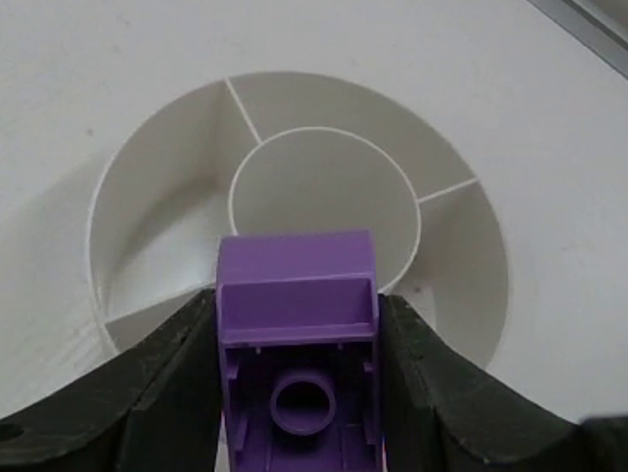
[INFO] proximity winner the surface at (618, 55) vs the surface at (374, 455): the surface at (374, 455)
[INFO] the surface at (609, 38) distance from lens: 47.9 centimeters
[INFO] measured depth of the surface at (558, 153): 39.6 centimeters
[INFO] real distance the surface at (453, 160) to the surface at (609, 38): 29.6 centimeters
